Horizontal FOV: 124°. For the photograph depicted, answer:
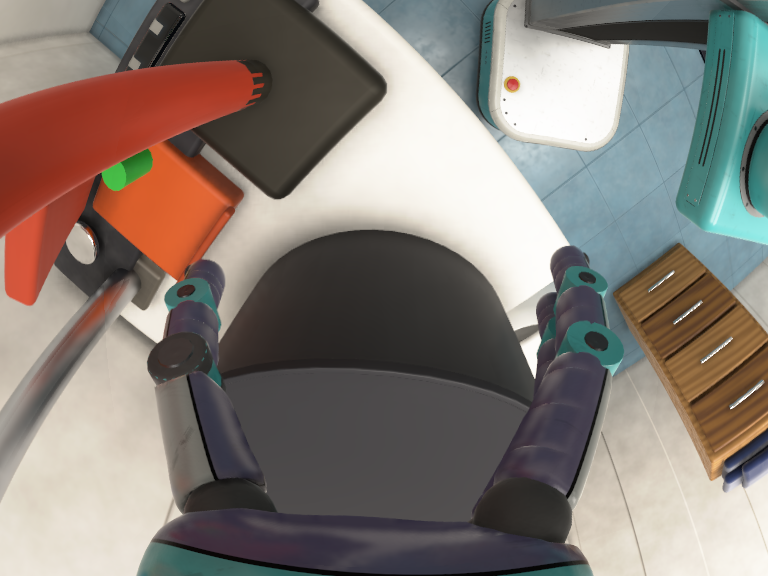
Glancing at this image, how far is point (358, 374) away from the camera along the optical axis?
9.10 inches

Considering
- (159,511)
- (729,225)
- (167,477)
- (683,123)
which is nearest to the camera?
(729,225)

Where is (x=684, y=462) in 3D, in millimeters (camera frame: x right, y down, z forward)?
(1517, 881, 1189)

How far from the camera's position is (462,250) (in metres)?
0.444

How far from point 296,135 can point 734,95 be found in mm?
488

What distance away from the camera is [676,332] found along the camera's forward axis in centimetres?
108.4

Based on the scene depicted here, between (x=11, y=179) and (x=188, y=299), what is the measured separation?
0.077 metres

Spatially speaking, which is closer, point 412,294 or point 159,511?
point 412,294

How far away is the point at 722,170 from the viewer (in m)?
0.259

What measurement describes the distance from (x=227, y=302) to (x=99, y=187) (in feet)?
0.847

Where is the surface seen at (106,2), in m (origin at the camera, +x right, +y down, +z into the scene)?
(-1.102, -1.134, 0.770)

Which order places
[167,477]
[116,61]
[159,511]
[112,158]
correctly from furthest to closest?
[116,61] > [167,477] > [159,511] > [112,158]

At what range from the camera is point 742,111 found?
0.692 ft

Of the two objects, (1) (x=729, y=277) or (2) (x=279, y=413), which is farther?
(1) (x=729, y=277)

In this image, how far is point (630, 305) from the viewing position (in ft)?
4.404

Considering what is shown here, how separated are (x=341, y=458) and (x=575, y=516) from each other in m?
1.928

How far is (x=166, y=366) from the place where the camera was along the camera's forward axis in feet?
0.235

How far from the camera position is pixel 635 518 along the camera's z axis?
1.208 metres

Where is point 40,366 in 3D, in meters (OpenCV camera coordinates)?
(-0.401, 0.092, 0.270)

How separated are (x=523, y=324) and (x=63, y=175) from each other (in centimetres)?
117.2

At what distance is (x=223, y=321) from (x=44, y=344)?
345 mm

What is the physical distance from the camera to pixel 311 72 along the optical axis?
287 mm

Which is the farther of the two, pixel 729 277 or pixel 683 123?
pixel 729 277
